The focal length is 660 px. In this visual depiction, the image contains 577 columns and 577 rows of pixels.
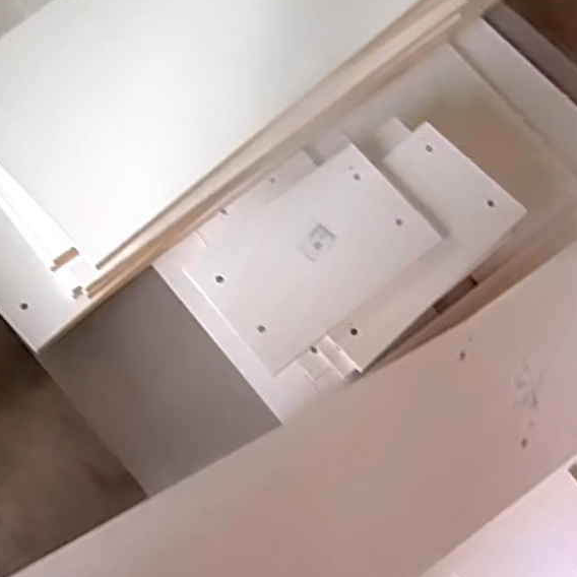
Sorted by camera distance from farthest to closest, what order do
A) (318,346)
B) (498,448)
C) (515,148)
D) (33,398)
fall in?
1. (33,398)
2. (515,148)
3. (318,346)
4. (498,448)

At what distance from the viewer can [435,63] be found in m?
1.33

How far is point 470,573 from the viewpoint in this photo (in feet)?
3.43

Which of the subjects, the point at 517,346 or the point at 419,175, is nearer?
the point at 517,346

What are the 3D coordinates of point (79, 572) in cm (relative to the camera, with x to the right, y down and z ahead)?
(-20.0, 27.3, 60.5)

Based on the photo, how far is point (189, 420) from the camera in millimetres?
1109

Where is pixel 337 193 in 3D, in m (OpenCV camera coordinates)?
(0.077, -0.142, 1.037)

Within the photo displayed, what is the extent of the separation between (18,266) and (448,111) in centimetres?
82.7

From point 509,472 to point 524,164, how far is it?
632 millimetres

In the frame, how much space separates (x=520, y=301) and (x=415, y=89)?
555mm

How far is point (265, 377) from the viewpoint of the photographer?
36.78 inches

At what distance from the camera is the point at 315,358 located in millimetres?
956

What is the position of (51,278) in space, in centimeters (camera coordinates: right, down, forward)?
(-36.5, -1.2, 101.8)

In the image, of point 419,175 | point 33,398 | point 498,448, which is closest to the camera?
point 498,448

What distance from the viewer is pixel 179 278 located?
1.11m

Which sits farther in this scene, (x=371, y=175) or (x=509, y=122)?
(x=509, y=122)

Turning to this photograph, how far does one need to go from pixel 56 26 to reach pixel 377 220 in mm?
597

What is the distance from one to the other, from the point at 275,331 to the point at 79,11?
0.61 metres

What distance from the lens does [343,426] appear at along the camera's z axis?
76.3cm

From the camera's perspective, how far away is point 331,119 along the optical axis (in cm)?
121.6

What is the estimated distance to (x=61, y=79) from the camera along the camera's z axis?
1.11m

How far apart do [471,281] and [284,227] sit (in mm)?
336

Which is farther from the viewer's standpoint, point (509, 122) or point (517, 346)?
point (509, 122)
